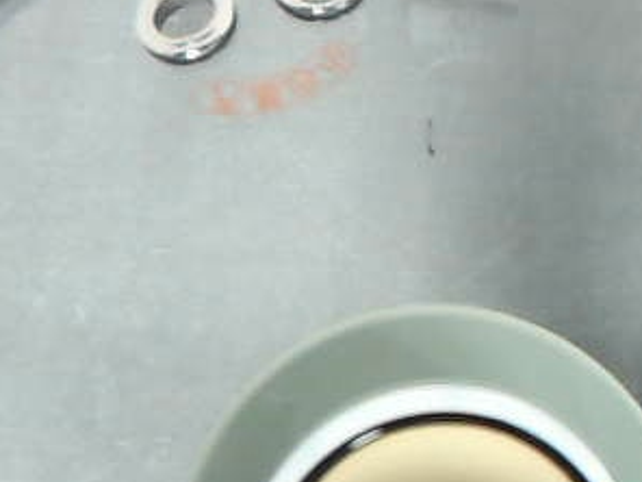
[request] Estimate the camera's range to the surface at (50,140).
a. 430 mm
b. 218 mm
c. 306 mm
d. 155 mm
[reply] a. 430 mm
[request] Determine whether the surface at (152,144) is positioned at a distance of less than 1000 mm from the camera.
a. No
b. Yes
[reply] b. Yes
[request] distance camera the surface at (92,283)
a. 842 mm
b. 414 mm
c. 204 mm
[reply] b. 414 mm
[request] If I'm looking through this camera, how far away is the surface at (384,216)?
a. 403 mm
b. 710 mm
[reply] a. 403 mm
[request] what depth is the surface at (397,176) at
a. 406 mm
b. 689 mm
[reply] a. 406 mm
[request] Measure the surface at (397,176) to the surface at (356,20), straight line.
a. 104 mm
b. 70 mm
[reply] b. 70 mm
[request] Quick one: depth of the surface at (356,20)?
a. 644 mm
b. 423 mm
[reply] b. 423 mm
